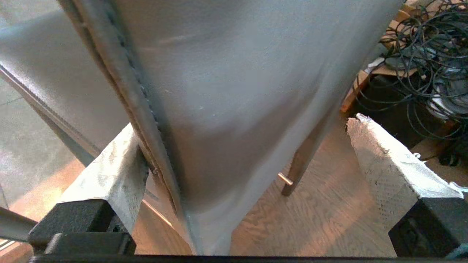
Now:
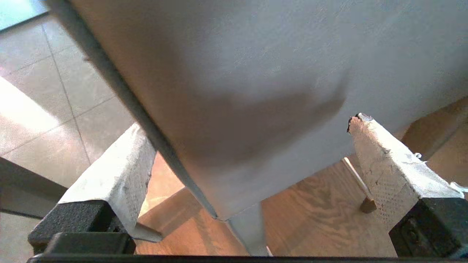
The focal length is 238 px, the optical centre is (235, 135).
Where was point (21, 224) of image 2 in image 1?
out of view
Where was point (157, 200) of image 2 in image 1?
[39, 206]
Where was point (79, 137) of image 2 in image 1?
out of view
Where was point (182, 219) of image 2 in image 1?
hidden
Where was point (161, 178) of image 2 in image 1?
[45, 181]
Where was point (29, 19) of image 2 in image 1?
out of view
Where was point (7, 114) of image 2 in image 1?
out of view
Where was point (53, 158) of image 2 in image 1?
out of view
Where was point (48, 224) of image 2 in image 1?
on the gripper
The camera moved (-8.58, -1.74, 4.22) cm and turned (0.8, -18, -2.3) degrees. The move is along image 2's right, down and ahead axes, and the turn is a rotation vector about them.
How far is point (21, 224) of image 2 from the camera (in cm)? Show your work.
In image 1: out of view, so can't triangulate
Estimated depth ≈ 77.2 cm
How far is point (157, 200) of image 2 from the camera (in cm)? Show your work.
In image 1: (39, 206)
Lens distortion: too large to triangulate
Estimated depth ≈ 79.2 cm
